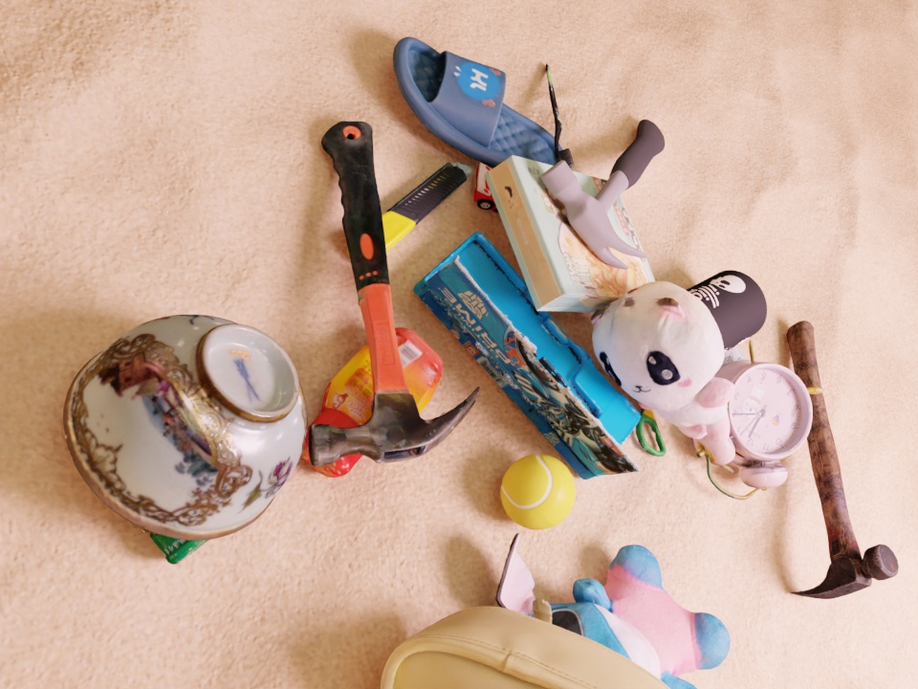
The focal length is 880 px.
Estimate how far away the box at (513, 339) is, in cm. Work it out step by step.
Opposite edges: (444, 258), (634, 471)
Real size ≈ 25.7 cm
Apparent size = √((634 − 444)² + (471 − 258)²) = 285 px
Distance = focal length × real size ÷ apparent size = 880 × 25.7 ÷ 285 = 79.4 cm
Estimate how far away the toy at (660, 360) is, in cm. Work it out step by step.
Opposite edges: (663, 281), (664, 421)
Real size ≈ 13.4 cm
Apparent size = √((664 − 663)² + (421 − 281)²) = 140 px
Distance = focal length × real size ÷ apparent size = 880 × 13.4 ÷ 140 = 84.2 cm
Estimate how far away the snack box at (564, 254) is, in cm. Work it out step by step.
Opposite edges: (524, 158), (584, 313)
Real size ≈ 16.4 cm
Apparent size = √((584 − 524)² + (313 − 158)²) = 166 px
Distance = focal length × real size ÷ apparent size = 880 × 16.4 ÷ 166 = 86.9 cm
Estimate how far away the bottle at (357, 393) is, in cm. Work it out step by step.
Opposite edges: (314, 469), (441, 361)
Real size ≈ 13.5 cm
Apparent size = √((441 − 314)² + (469 − 361)²) = 167 px
Distance = focal length × real size ÷ apparent size = 880 × 13.5 ÷ 167 = 71.1 cm
